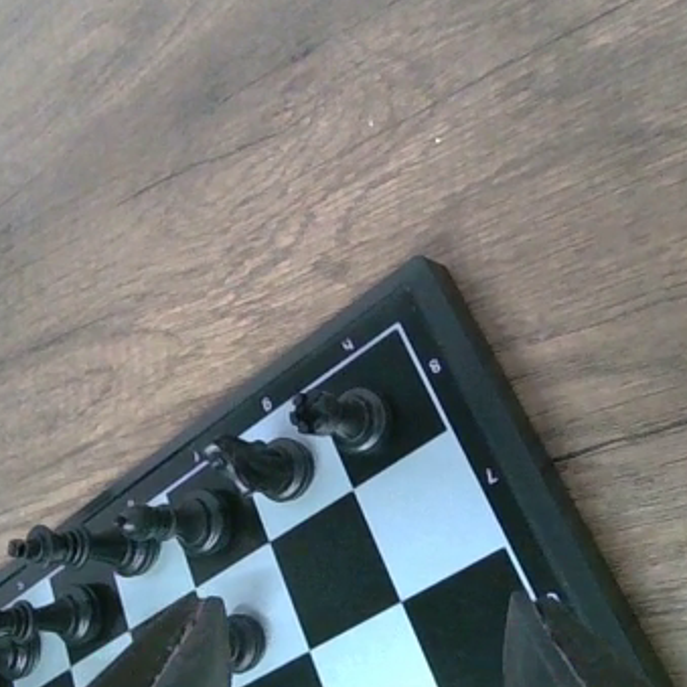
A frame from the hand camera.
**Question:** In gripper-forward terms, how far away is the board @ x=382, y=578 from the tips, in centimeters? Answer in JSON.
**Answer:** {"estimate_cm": 8.8}

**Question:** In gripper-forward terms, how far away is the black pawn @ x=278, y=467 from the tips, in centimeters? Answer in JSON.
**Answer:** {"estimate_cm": 10.8}

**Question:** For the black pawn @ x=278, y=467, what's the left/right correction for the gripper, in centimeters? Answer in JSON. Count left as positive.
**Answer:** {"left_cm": 2.3}

